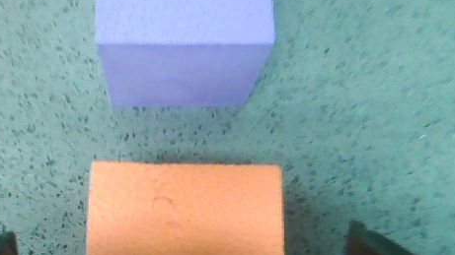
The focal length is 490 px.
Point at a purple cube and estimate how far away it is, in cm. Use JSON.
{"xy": [185, 19], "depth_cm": 16.0}
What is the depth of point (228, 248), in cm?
14.0
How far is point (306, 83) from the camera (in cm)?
22.3
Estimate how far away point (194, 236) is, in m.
0.14
